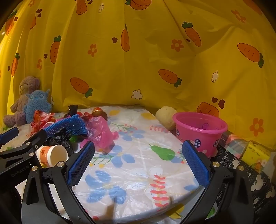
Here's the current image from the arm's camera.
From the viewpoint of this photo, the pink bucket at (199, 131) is 27.4 cm away.
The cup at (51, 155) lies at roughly 17.0 cm from the camera.
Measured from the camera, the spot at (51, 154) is 16.8 cm away.
